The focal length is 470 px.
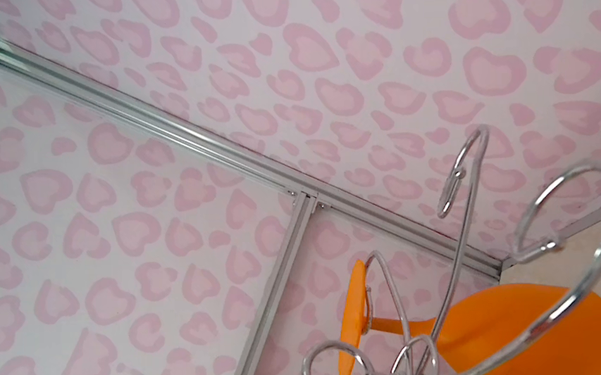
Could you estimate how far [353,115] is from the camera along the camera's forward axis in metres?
0.708

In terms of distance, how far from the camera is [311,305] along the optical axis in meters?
0.838

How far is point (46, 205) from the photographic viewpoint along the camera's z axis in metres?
0.844

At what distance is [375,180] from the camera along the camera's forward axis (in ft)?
2.711

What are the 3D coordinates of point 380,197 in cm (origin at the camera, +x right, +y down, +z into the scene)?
(15.2, 2.0, 86.6)

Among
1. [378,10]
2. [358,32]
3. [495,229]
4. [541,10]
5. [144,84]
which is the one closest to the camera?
[541,10]

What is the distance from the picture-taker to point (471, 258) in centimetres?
88.2

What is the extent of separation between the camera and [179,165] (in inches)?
35.36

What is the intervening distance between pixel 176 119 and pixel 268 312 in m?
0.357

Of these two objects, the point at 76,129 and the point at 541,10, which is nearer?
the point at 541,10

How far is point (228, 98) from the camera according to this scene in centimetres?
79.8

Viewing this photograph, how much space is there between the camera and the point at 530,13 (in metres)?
0.467

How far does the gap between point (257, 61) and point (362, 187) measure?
11.06 inches

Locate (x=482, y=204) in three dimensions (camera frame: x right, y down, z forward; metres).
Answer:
(0.305, 0.027, 0.753)

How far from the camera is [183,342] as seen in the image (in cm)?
78.7

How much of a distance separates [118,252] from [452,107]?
0.576 meters

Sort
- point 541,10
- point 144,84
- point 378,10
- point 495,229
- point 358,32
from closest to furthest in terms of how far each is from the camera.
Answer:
point 541,10 → point 378,10 → point 358,32 → point 495,229 → point 144,84

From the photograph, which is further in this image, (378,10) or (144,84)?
(144,84)

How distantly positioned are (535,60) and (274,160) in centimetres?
49.9

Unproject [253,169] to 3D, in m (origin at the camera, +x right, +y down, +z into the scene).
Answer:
(-0.078, -0.024, 0.890)

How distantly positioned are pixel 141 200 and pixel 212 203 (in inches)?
4.54

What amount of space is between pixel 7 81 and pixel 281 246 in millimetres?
520

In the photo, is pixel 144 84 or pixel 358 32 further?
pixel 144 84
